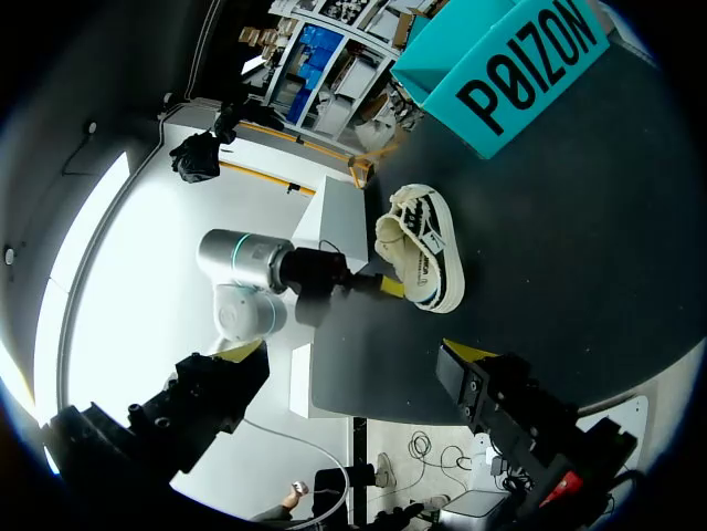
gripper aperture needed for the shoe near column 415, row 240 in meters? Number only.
0.119
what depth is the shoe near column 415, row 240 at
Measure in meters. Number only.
0.322
